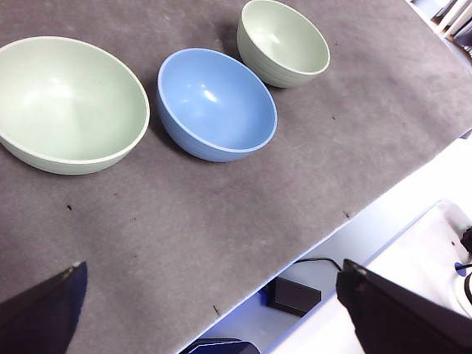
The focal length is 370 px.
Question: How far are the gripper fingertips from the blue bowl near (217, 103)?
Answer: 36.2 centimetres

